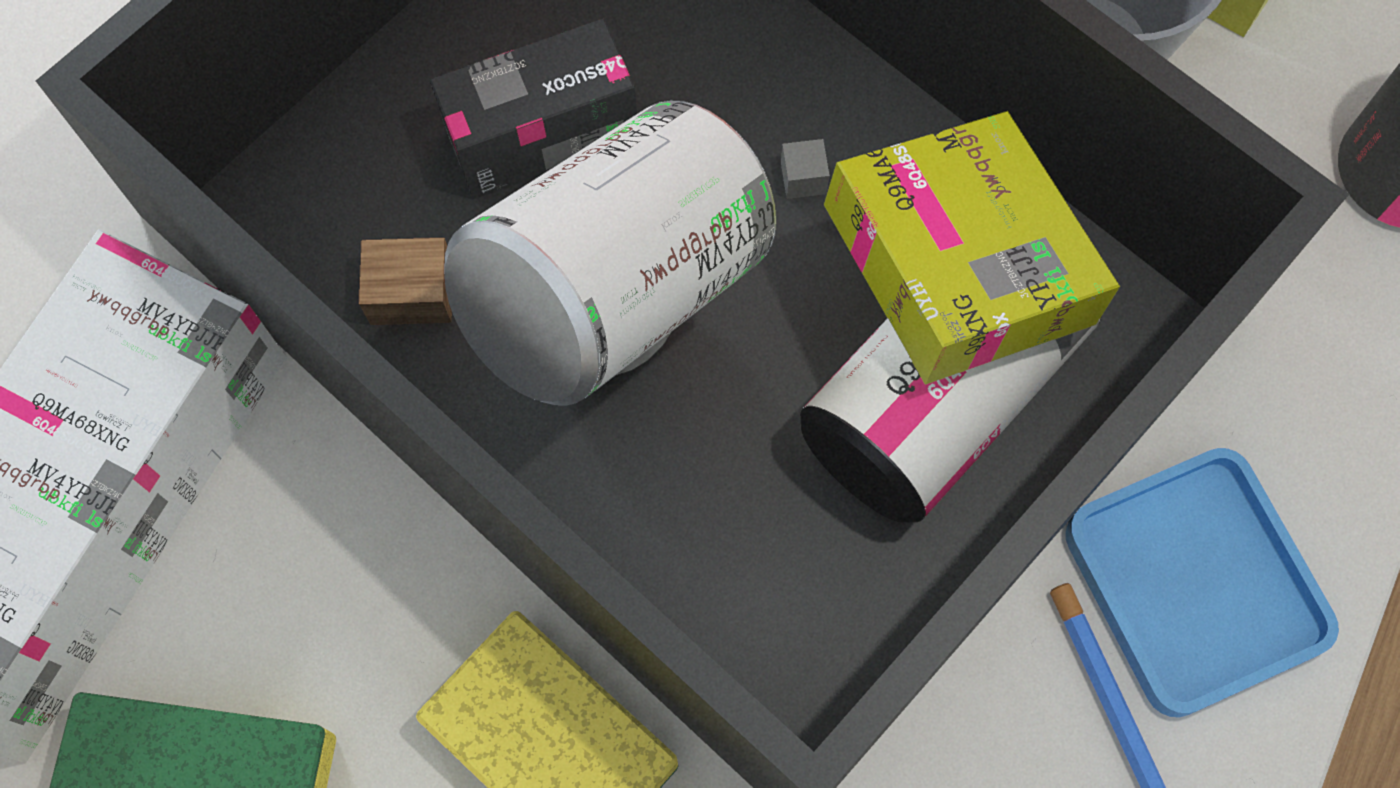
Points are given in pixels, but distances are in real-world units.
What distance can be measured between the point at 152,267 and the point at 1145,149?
1.331ft

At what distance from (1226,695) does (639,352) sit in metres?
0.278

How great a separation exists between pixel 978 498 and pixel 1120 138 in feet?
0.525

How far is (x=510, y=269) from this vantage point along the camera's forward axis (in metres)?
0.549

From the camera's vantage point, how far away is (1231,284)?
587 mm

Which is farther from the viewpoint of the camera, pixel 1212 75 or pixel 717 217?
pixel 1212 75

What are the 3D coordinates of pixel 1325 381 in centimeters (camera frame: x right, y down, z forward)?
(27.3, -0.5, 70.1)

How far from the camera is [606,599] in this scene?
0.550 m

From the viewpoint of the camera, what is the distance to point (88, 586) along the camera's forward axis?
0.632 meters

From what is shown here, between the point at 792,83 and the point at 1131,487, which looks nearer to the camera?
the point at 1131,487

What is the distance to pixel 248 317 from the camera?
2.149ft

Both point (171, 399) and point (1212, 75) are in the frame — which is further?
point (1212, 75)

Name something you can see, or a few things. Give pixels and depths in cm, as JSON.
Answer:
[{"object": "tray", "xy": [1200, 582], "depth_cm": 66.9}, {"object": "block", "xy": [404, 281], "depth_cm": 69.0}]

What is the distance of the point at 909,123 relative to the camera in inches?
29.16

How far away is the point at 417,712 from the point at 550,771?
58mm

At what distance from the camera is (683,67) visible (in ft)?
2.464

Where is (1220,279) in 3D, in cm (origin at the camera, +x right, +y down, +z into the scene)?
(22.1, -4.9, 68.2)

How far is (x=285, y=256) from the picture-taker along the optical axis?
0.721 meters
